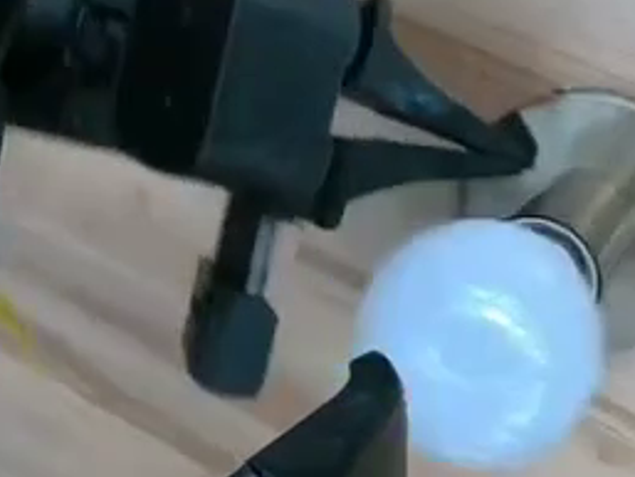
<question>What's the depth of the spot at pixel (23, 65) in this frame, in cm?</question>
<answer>21.8 cm</answer>
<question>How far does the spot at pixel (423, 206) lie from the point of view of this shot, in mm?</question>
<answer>329 mm</answer>
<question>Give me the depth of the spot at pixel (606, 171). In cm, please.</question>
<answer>28.5 cm</answer>
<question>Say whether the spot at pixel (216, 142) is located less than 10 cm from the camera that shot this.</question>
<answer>no</answer>
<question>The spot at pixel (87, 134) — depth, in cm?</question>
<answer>22.6 cm</answer>
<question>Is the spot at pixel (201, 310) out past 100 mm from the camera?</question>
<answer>yes</answer>
